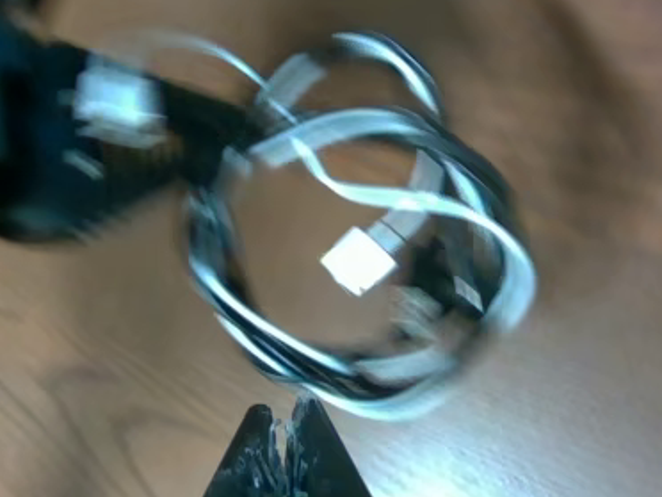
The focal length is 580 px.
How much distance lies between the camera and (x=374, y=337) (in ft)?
1.108

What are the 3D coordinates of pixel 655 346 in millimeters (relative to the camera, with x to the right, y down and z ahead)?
(145, 44, 274)

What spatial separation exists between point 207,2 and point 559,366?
356 millimetres

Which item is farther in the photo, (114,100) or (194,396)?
(194,396)

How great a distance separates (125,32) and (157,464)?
0.356 meters

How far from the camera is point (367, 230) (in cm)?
34.7

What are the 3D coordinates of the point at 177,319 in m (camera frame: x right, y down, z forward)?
(-0.113, 0.052, 0.412)

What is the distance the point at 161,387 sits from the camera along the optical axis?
410 millimetres

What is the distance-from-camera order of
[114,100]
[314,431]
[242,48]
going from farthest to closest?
[242,48] → [114,100] → [314,431]

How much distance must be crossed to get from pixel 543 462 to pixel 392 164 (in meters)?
0.177

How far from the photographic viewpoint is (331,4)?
1.266ft

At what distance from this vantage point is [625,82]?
11.65 inches

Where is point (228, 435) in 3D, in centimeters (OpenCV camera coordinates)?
(-6.8, 12.4, 37.6)

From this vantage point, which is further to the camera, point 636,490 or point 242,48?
point 242,48

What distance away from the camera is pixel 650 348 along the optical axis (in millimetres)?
275

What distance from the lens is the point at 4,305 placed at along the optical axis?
20.37 inches

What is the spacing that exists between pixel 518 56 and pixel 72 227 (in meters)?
0.251

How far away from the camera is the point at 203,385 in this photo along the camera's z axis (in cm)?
39.2

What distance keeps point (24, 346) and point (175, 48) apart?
0.966ft

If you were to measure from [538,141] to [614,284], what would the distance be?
8.1 centimetres

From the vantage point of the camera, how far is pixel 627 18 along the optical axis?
0.300m

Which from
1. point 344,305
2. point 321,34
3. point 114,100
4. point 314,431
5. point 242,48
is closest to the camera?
point 314,431
